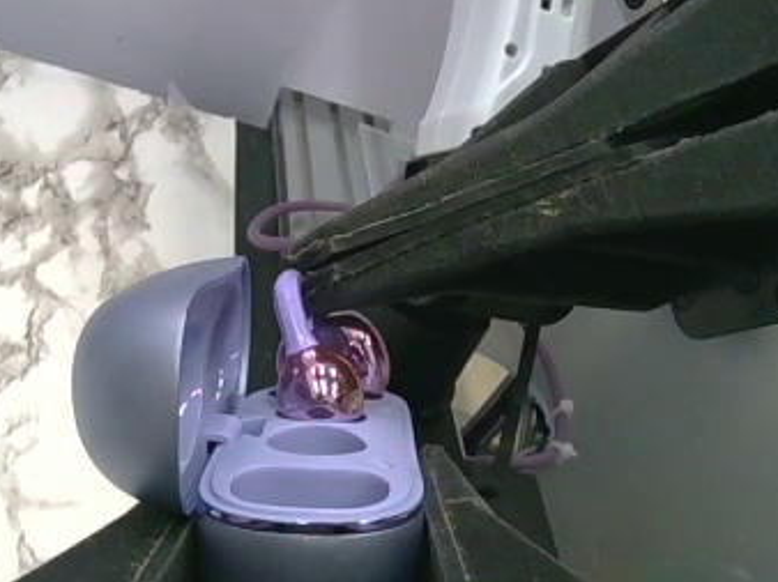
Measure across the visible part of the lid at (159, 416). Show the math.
Actual size: about 2.7 cm
Edge pixels: (159, 274), (159, 502)
Size in pixels = 502 - 274 = 228 px
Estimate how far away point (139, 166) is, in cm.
54.6
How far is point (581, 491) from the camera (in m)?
0.48
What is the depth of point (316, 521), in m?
0.10
